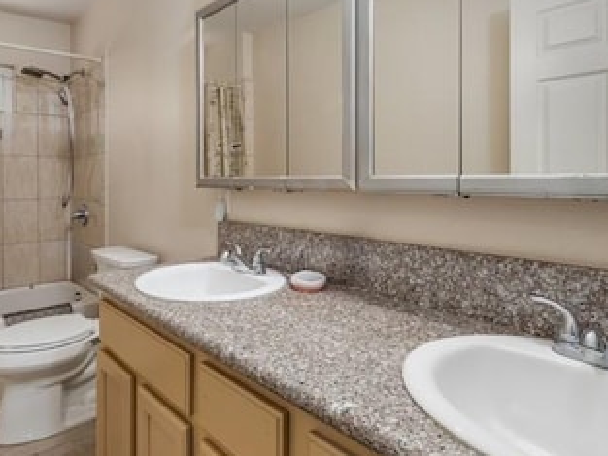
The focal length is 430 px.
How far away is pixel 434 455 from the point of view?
528 millimetres

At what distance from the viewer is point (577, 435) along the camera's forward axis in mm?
802

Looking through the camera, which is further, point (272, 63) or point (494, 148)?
point (272, 63)

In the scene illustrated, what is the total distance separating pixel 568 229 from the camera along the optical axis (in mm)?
969

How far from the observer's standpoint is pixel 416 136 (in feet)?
3.65

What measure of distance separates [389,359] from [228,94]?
3.79 ft

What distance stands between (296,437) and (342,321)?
11.5 inches

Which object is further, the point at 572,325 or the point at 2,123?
the point at 2,123

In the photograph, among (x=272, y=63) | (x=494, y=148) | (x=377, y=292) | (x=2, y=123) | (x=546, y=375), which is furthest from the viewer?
(x=2, y=123)

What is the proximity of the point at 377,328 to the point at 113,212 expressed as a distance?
1945 millimetres

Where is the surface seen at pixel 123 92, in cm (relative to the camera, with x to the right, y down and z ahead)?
(-104, -77, 221)

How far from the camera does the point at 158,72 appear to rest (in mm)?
1953

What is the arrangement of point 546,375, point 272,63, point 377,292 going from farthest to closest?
point 272,63 > point 377,292 > point 546,375

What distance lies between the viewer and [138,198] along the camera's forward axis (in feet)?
7.02

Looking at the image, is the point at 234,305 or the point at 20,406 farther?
the point at 20,406

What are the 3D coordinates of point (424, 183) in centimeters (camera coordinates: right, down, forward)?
(25, -10, 107)

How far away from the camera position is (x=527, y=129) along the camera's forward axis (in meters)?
0.97

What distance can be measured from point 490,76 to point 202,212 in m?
1.13

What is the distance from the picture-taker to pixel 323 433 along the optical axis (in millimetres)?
676

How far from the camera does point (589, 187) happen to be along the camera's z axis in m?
0.88

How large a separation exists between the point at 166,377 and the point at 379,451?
23.1 inches

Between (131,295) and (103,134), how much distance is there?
1.75m

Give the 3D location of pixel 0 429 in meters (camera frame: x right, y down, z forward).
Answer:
(-1.29, 0.86, 1.58)
